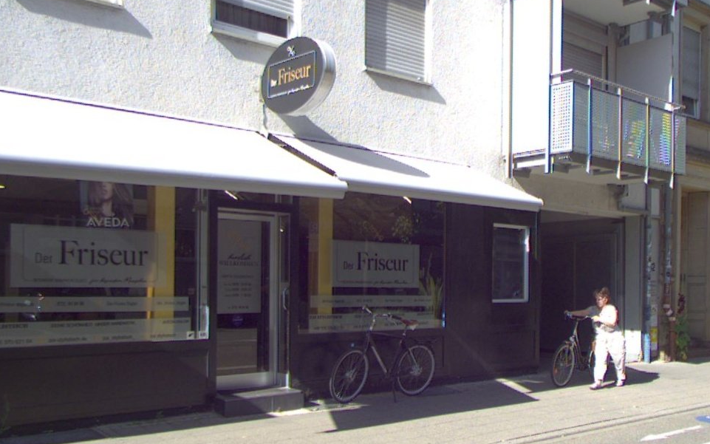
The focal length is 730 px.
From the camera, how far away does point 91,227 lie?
7594 mm

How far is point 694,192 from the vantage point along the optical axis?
16.2 meters

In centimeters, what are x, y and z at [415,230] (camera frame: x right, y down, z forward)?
(88, 13, 1058)

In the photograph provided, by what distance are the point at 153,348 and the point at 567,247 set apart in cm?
1014

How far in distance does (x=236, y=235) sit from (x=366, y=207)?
11.0 ft

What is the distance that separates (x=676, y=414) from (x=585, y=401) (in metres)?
1.13

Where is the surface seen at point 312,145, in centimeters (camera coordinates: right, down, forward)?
(-48, -84, 863)

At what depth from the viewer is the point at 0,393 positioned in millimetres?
6888

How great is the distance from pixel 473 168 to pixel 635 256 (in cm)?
558

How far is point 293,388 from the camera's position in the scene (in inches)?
346

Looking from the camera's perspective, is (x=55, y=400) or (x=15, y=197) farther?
(x=15, y=197)

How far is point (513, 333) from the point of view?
455 inches

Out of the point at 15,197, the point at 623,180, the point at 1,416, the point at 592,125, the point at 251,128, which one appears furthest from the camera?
the point at 15,197

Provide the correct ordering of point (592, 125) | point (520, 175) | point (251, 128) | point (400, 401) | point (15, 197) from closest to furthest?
point (251, 128), point (400, 401), point (592, 125), point (520, 175), point (15, 197)

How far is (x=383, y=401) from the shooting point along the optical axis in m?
9.04

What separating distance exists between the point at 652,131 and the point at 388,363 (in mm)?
5900

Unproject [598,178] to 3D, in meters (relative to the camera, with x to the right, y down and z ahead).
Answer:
(4.31, -0.74, 12.97)

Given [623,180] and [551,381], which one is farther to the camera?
[623,180]

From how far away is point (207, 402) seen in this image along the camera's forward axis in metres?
8.19

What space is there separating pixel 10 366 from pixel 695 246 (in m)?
14.2

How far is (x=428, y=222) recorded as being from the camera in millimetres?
10771

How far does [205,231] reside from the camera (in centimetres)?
863

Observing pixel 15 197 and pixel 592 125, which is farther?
pixel 15 197
